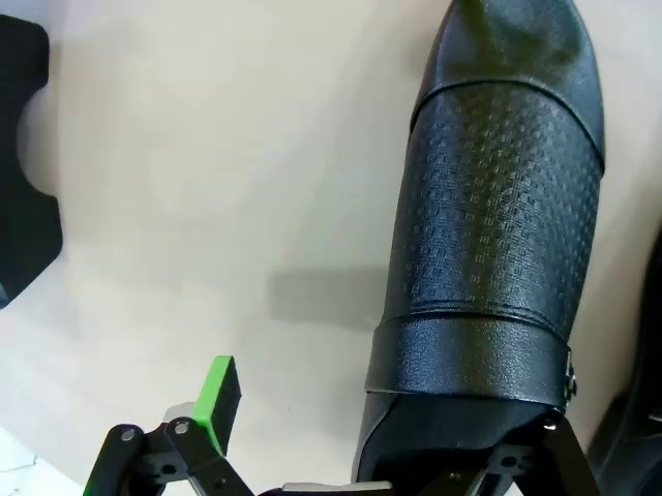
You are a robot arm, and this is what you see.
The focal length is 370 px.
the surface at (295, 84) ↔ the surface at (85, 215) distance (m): 0.160
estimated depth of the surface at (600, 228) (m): 0.149
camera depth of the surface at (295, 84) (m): 0.157
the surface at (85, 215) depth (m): 0.206
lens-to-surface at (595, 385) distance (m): 0.175
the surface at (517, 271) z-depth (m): 0.096
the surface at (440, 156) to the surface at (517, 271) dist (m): 0.043
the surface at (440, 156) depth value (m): 0.112
